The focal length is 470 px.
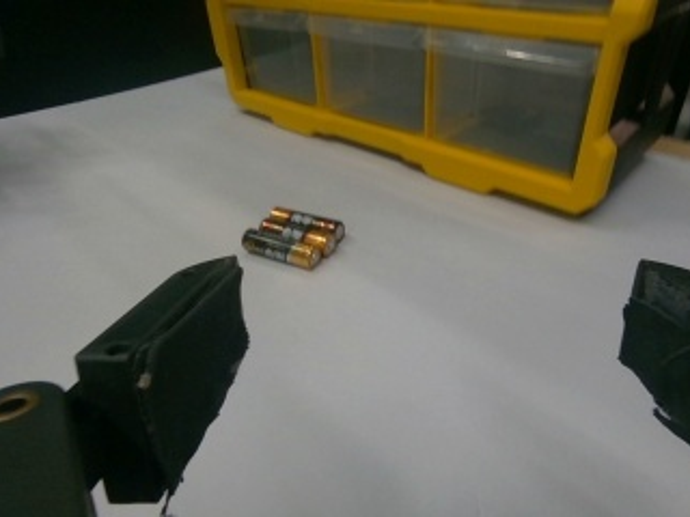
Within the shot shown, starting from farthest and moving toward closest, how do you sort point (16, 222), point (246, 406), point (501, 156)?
point (16, 222), point (501, 156), point (246, 406)

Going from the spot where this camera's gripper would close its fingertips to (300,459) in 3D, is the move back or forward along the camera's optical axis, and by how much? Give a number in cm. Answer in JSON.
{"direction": "forward", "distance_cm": 6.8}

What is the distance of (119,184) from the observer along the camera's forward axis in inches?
15.63

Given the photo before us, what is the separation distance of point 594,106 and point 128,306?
0.282 meters

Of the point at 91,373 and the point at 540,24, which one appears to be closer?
the point at 91,373

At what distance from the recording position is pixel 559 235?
11.19 inches

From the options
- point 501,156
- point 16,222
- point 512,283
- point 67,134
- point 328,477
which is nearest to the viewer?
point 328,477

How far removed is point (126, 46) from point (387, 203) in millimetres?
749

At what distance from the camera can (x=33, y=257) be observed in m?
0.315

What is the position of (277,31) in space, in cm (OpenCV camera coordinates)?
(-6.0, -20.7, 43.0)

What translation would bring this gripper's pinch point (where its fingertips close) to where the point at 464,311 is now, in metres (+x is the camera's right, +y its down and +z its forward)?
(0.043, 0.021, 0.126)

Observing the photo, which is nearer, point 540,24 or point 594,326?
point 594,326

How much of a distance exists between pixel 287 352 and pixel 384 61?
24.3cm

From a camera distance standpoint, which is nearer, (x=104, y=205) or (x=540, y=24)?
(x=540, y=24)

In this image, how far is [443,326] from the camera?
0.230 m

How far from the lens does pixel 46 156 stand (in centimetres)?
45.8

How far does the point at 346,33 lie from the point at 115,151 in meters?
0.247

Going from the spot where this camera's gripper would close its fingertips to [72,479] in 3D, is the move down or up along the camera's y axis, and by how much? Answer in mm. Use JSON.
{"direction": "down", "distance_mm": 17}

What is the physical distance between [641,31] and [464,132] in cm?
12.9

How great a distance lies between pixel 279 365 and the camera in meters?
0.220

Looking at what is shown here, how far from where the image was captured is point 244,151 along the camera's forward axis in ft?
1.417

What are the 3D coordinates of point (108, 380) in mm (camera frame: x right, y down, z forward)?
(-31, 16, 64)

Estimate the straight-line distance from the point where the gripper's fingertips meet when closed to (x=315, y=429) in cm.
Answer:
10.4

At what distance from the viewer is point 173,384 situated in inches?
2.78

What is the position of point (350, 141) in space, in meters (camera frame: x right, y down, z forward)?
(0.006, -0.109, 0.437)

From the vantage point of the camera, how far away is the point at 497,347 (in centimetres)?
21.5

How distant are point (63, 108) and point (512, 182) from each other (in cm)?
53.5
